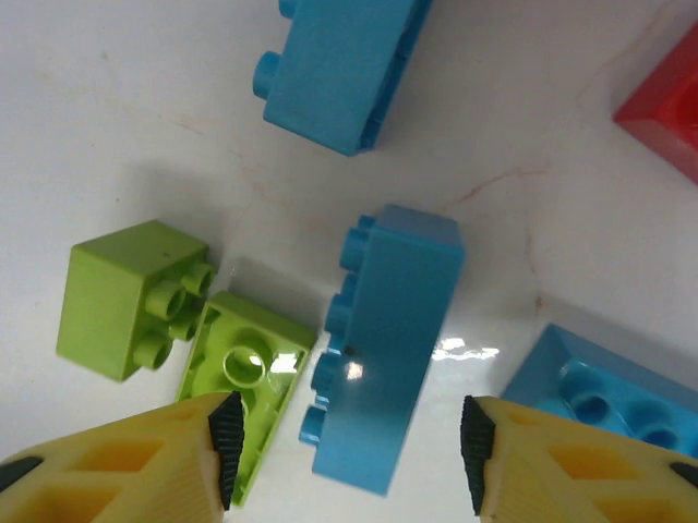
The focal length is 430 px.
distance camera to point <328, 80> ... 7.8 cm.
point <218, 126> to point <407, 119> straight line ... 5.1 cm.
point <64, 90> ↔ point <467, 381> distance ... 14.3 cm.
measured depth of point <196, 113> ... 11.6 cm.
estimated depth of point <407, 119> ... 10.7 cm.
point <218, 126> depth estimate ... 11.6 cm.
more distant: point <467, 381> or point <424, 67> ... Point <467, 381>.
